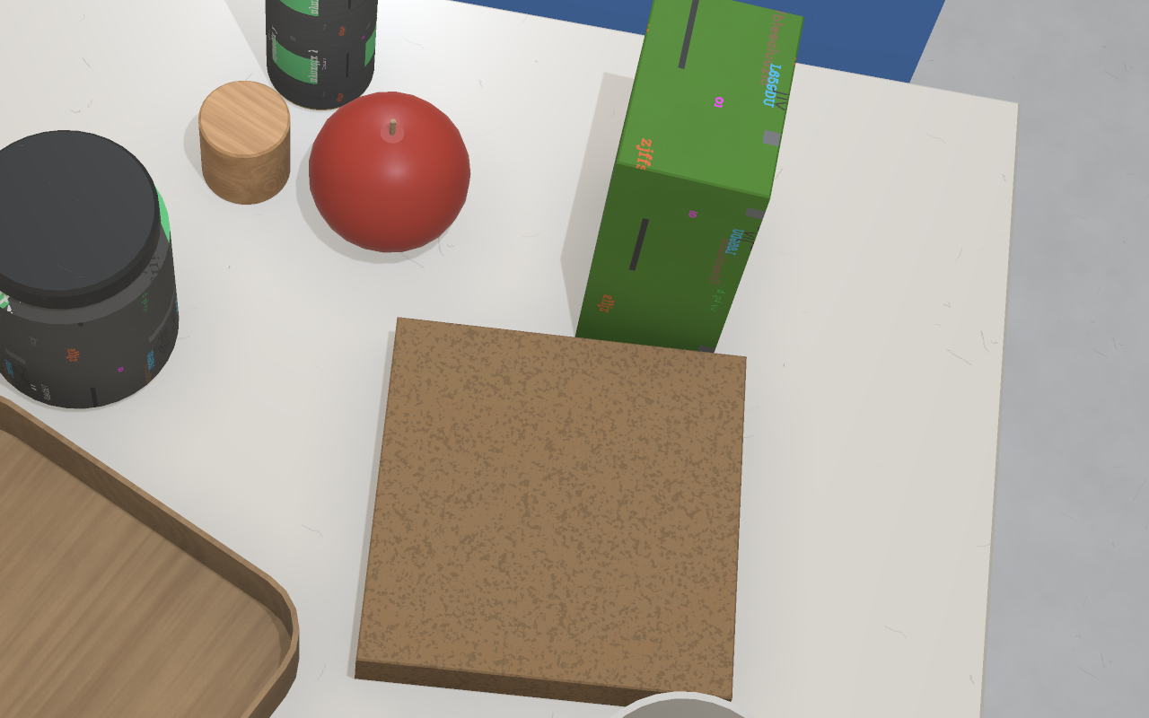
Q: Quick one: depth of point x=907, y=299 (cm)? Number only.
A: 111.9
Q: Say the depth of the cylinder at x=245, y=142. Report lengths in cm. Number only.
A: 106.5
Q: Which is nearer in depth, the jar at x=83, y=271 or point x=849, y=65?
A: jar at x=83, y=271
